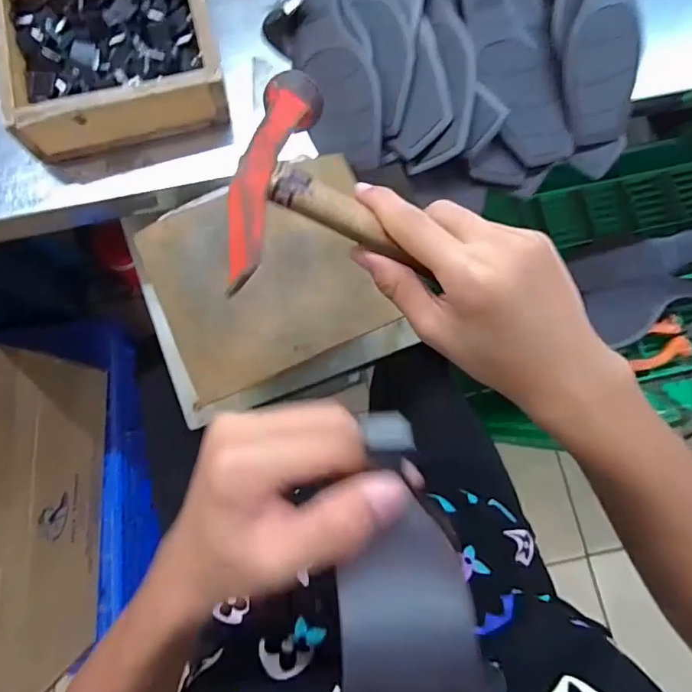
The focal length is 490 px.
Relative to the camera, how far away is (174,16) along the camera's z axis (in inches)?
15.12

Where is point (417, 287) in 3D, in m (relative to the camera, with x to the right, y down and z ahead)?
(0.036, -0.033, 0.268)

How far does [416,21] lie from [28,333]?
0.970 meters

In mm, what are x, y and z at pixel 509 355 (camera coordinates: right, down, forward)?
(80, 3, 261)

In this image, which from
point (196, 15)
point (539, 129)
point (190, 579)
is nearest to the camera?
point (190, 579)

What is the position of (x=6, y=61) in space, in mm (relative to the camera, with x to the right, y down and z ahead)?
(-282, -237, 358)

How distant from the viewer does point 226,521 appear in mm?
214

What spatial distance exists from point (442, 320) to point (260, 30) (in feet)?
1.188

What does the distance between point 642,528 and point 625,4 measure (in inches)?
16.60

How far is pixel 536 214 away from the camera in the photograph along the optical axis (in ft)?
2.231

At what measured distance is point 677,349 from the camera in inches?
25.89

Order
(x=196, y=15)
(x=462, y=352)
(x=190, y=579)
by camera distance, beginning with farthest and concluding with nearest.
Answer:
(x=196, y=15), (x=462, y=352), (x=190, y=579)

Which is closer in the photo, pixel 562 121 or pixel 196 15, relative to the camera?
pixel 196 15

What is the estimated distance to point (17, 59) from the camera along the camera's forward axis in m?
0.366

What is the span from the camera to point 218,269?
0.361m

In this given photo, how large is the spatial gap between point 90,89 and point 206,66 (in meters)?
0.101

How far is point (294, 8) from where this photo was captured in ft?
1.326

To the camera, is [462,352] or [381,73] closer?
[462,352]

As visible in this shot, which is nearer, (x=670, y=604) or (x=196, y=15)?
(x=670, y=604)

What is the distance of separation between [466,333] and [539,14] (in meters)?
0.353

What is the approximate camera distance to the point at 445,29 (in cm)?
39.9

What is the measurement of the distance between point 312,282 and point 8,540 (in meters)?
0.506

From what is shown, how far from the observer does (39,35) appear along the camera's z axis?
376mm
